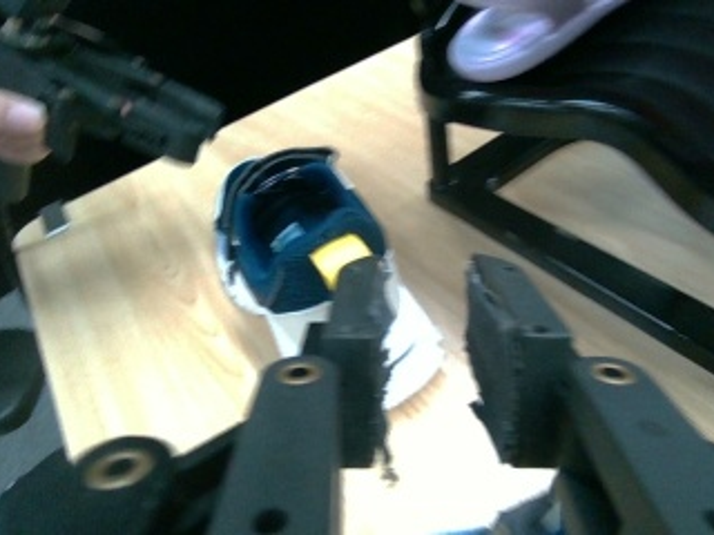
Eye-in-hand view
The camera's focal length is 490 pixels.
* **real distance pixel (23, 101) to pixel (532, 39):** 0.256m
* **Distance (pixel (81, 382), pixel (150, 409)):** 0.060m
* **pixel (81, 382) z-depth:** 0.314m
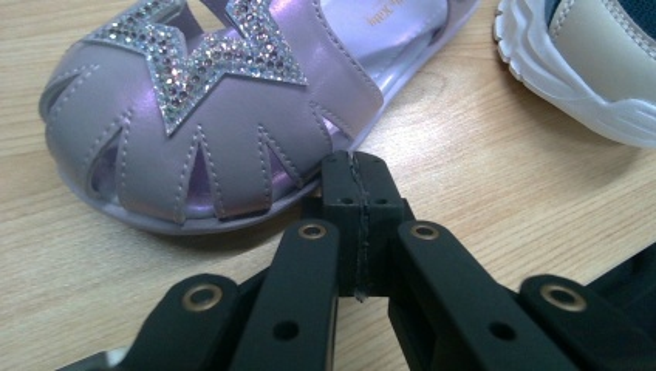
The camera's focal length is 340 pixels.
* **real distance pixel (271, 118) to pixel (81, 325):** 0.076m
* **Distance (pixel (624, 74), pixel (515, 204)):** 0.058m
* **pixel (314, 163) z-depth:** 0.091m
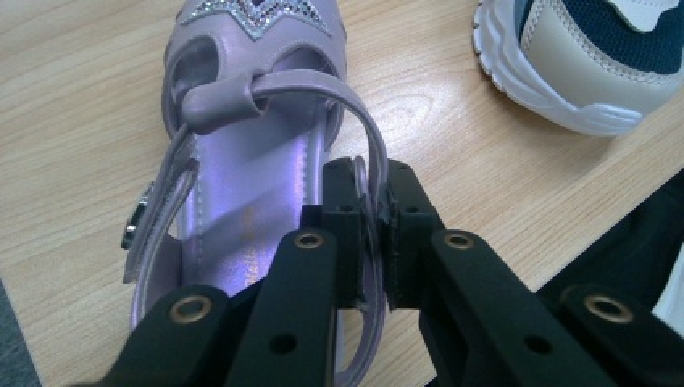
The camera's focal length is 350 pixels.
* **real distance pixel (560, 31) to pixel (26, 339):** 0.229m
* **Distance (pixel (515, 45), pixel (71, 42)):** 0.198m
* **pixel (71, 42) z-depth:** 0.150m
